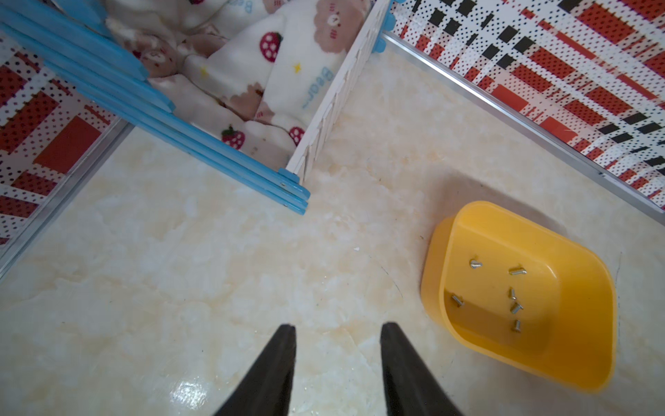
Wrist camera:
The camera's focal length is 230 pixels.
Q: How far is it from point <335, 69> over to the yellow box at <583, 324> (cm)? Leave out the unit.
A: 45.9
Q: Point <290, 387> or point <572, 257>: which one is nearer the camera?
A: point <290, 387>
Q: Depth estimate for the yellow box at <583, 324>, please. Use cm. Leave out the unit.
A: 32.1
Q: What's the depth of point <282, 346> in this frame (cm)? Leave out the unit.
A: 8.0
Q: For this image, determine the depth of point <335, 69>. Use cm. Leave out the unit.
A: 27.3
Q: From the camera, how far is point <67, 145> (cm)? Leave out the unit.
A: 29.4
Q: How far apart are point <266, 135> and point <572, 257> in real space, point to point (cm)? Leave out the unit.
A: 44.5
